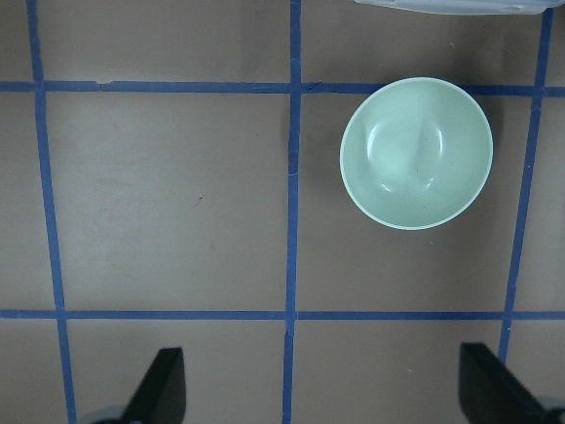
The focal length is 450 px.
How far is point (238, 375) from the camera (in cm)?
50.1
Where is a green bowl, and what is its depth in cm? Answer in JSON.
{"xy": [417, 151], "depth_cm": 44.9}
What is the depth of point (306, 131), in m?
0.445
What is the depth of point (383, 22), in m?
0.426
